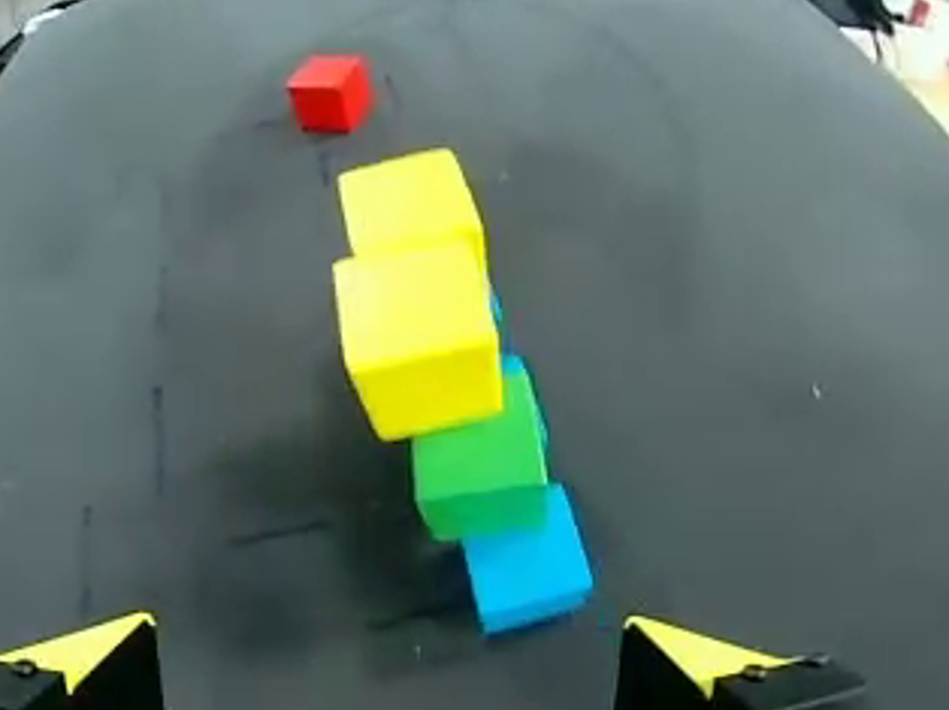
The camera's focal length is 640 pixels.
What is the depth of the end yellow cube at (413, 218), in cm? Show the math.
True span ≈ 3.0 cm
Endpoints: (347, 233), (471, 205)
Span in pixels = √((471 − 347)² + (233 − 205)²) = 127 px
Distance = focal length × true span ÷ span in pixels = 640 × 3.0 ÷ 127 = 15.1 cm
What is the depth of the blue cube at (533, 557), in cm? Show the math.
True span ≈ 3.0 cm
Endpoints: (472, 577), (582, 542)
Span in pixels = √((582 − 472)² + (577 − 542)²) = 115 px
Distance = focal length × true span ÷ span in pixels = 640 × 3.0 ÷ 115 = 16.7 cm
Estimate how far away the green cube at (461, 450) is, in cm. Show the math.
True span ≈ 3.0 cm
Endpoints: (411, 455), (543, 442)
Span in pixels = √((543 − 411)² + (455 − 442)²) = 133 px
Distance = focal length × true span ÷ span in pixels = 640 × 3.0 ÷ 133 = 14.4 cm
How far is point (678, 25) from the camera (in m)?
0.331
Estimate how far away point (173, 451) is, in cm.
22.9
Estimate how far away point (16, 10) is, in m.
2.360
